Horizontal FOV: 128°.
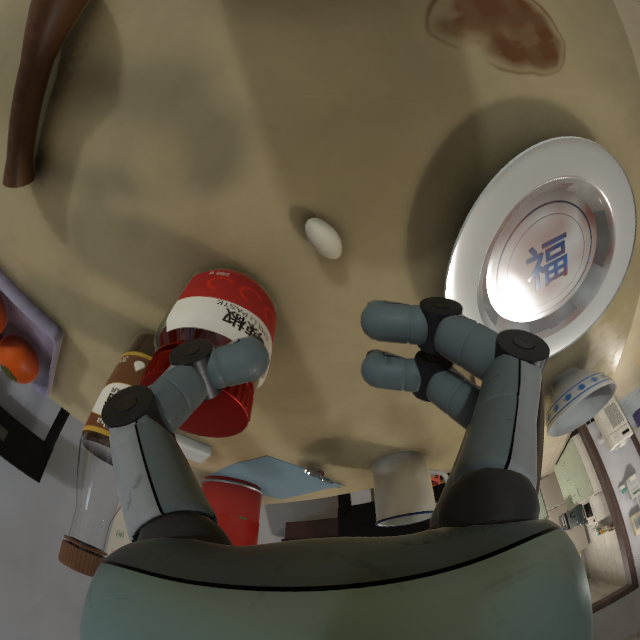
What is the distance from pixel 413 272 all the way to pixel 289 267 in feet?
0.274

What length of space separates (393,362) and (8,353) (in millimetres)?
405

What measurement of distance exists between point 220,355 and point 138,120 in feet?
0.490

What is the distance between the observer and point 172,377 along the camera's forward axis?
87 millimetres

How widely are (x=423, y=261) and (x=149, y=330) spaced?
22.7 cm

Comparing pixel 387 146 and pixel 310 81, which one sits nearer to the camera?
pixel 310 81

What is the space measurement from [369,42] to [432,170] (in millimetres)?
82

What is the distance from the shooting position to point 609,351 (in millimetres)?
248

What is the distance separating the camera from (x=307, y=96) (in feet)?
0.384

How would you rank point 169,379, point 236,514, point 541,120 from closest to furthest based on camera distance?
point 169,379, point 541,120, point 236,514

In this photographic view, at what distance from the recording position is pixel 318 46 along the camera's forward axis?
0.323 ft

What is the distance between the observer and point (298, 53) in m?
0.101

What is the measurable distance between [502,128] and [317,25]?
0.119 meters

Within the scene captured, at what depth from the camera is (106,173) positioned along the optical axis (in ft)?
0.438

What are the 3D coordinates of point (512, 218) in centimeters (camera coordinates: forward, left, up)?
(15.1, -12.7, 6.7)

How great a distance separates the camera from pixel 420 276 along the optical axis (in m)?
0.188

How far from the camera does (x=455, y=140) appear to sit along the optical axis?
0.128 m

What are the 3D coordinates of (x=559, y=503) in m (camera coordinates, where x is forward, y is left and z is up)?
(2.998, -4.183, -3.205)

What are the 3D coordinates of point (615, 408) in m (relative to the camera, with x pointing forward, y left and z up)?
(1.750, -3.115, -0.933)

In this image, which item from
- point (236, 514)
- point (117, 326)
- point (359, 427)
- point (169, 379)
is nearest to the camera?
point (169, 379)

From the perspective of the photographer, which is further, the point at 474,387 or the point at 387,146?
the point at 387,146

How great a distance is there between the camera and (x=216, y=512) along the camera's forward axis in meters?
0.384

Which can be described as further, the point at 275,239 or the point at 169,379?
the point at 275,239
